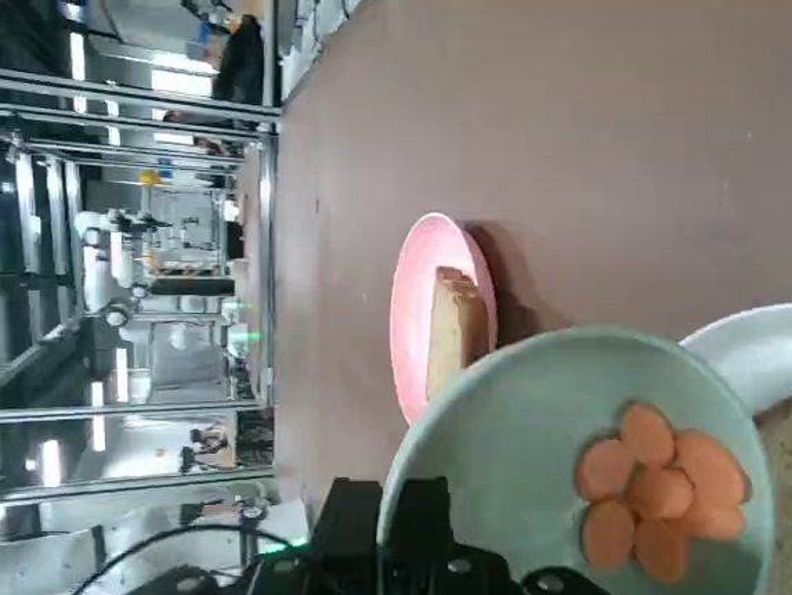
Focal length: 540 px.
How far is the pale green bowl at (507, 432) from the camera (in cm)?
15.2
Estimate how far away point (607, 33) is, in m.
0.287
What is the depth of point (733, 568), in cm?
15.2
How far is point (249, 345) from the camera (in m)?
2.928
